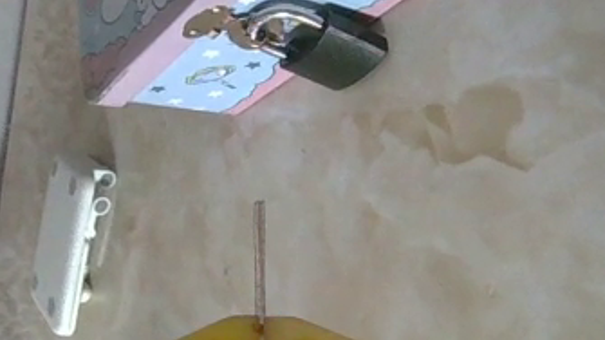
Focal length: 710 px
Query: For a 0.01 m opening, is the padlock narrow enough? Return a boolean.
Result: False
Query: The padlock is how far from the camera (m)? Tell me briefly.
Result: 0.256 m, roughly.
